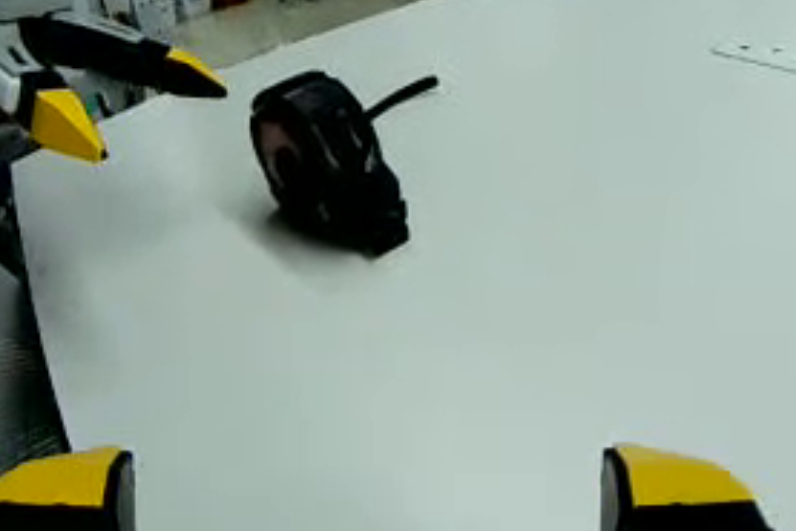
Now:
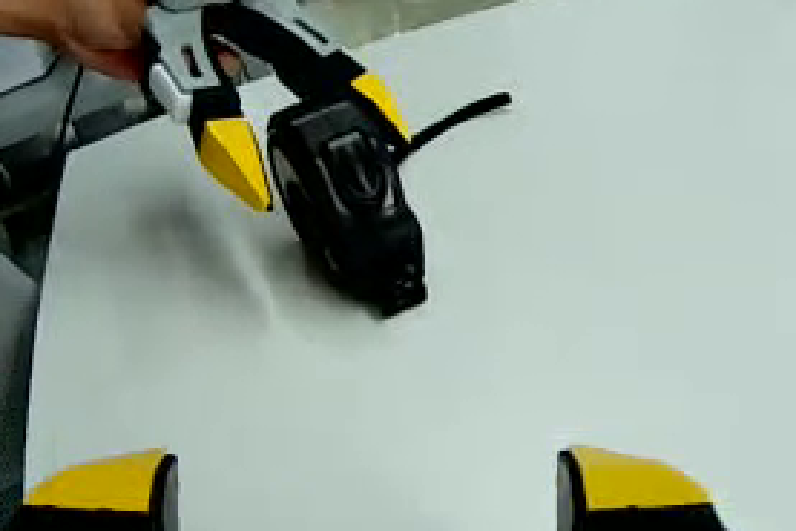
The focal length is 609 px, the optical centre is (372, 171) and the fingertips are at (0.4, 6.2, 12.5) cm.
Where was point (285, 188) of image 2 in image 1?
[273, 153]
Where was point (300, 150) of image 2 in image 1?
[295, 119]
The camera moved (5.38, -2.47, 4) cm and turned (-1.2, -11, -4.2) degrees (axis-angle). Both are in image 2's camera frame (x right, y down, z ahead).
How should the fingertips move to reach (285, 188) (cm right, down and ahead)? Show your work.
Same point in image 1: (273, 153)
Lens distortion: small
Without the rotation = (273, 153) rotated by (1.2, 11, 4.2) degrees = (393, 138)
Parallax in x = 393 - 285 = 108 px
Pixels from centre = 393 - 372 = 21 px
Depth = (focal length · move right - pixels from centre · move ahead) / parallax = (609 · 5.38 - 21 · 4) / 108 = (3276.42 - 84) / 108 = 3192.42 / 108 = 29.6 cm
Right of the camera = (x - centre x) · depth / focal length = (285 - 372) · 29.6 / 609 = -4.2 cm
Down from the camera = (y - centre y) · depth / focal length = (188 - 171) · 29.6 / 609 = 0.8 cm
From the fingertips = (right, down, depth) - fingertips = (-4.2, 0.8, 29.6) - (0.4, 6.2, 12.5) = (-4.6, -5.4, 17.1) cm
Between the fingers? no
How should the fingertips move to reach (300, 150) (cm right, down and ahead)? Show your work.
Same point in image 1: (295, 119)
Lens distortion: small
Without the rotation = (295, 119) rotated by (1.2, 11, 4.2) degrees = (417, 105)
Parallax in x = 417 - 300 = 117 px
Pixels from centre = 417 - 372 = 45 px
Depth = (focal length · move right - pixels from centre · move ahead) / parallax = (609 · 5.38 - 45 · 4) / 117 = (3276.42 - 180) / 117 = 3096.42 / 117 = 26.5 cm
Right of the camera = (x - centre x) · depth / focal length = (300 - 372) · 26.5 / 609 = -3.1 cm
Down from the camera = (y - centre y) · depth / focal length = (150 - 171) · 26.5 / 609 = -0.9 cm
From the fingertips = (right, down, depth) - fingertips = (-3.1, -0.9, 26.5) - (0.4, 6.2, 12.5) = (-3.5, -7.1, 14.0) cm
Between the fingers? no
